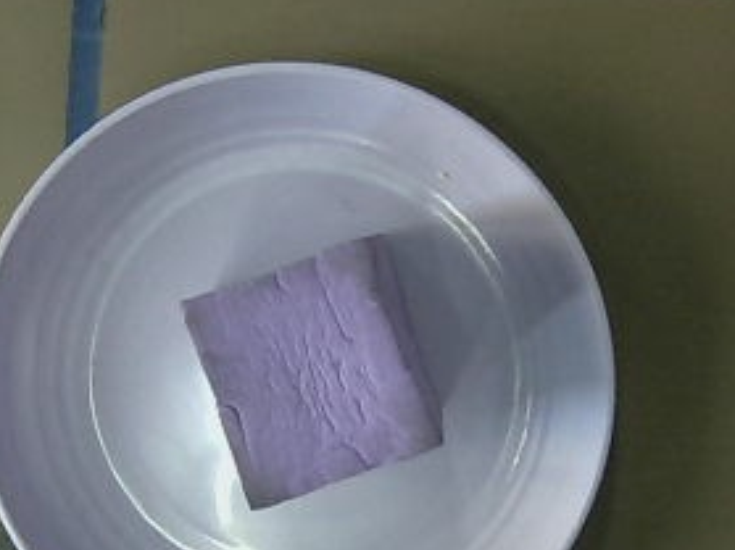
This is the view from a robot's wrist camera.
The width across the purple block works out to 2.3 inches.
